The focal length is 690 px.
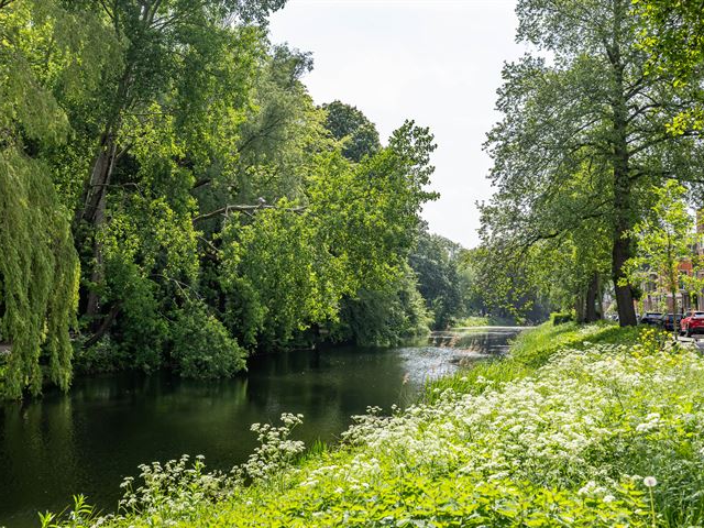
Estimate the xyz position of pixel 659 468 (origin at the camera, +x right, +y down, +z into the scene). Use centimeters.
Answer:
(218, 144, 485)

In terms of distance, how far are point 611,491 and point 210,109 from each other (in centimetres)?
1900

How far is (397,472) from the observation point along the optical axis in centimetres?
633

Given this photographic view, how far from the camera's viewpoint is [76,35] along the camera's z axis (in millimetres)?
13911

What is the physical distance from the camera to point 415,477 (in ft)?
18.3

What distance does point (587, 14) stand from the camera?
23153mm

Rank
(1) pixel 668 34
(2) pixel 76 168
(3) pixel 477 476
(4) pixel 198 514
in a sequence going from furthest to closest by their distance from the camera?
(2) pixel 76 168 > (1) pixel 668 34 > (4) pixel 198 514 > (3) pixel 477 476

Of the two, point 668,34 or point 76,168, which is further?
point 76,168

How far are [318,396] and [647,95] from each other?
48.8ft

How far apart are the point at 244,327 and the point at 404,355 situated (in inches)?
385

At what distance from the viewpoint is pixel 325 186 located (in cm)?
2246

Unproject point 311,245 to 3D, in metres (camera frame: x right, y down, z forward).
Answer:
(-1.29, -0.58, 22.13)

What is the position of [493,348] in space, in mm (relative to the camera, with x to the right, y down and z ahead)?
(8225, 4897, 39917)

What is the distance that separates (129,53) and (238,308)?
1192cm

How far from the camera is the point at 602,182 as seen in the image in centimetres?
2407

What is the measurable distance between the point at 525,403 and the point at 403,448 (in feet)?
4.47

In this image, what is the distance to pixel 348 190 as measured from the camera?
22.0 metres

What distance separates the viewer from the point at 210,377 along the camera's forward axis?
949 inches

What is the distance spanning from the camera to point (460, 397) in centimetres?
1318

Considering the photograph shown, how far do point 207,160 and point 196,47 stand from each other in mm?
4141

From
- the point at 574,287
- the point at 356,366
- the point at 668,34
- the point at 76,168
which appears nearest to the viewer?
the point at 668,34

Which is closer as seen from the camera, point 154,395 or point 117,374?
point 154,395

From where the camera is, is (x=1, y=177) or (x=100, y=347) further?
(x=100, y=347)
